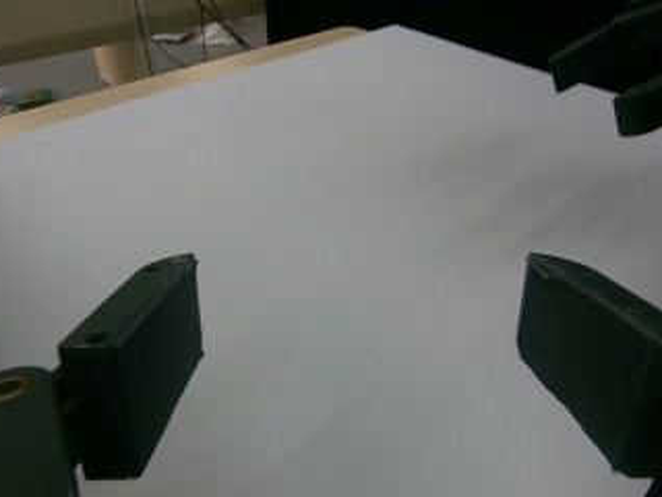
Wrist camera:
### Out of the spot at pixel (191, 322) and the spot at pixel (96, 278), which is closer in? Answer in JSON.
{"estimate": "spot at pixel (191, 322)"}

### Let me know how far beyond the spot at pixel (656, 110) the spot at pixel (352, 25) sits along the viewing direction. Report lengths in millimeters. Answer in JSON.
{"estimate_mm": 1162}

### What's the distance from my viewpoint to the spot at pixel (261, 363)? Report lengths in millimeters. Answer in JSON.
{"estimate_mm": 235}

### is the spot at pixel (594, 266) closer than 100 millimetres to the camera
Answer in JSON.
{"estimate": false}

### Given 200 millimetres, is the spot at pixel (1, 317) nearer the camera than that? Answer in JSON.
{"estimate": false}

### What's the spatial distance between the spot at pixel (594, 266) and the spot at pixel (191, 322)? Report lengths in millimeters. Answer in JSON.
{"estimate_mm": 299}

